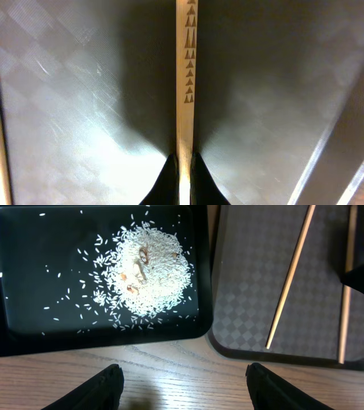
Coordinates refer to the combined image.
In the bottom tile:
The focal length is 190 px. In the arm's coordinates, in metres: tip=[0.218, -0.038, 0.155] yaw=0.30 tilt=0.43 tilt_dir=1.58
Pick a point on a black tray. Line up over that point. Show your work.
Black tray: at (34, 290)
Spot straight below the gripper: (166, 326)
Offset right in the picture ≈ -0.174 m
Offset up in the picture ≈ 0.047 m
Picture right, in the arm's axes = (cos(yaw), sin(yaw)) = (cos(0.30), sin(0.30)) = (0.955, 0.296)
Picture up, in the arm's axes = (-sin(yaw), cos(yaw)) = (-0.296, 0.955)
Move = offset right · picture right + offset up · picture up = -0.174 · (0.955, 0.296) + 0.047 · (-0.296, 0.955) = (-0.180, -0.007) m
New position = tip + move = (0.218, -0.038) + (-0.180, -0.007) = (0.038, -0.045) m
Length of the move = √((-0.180)² + (-0.007)²) = 0.180 m
Already lined up (within 0.02 m)? 0.180 ≥ 0.02, so no
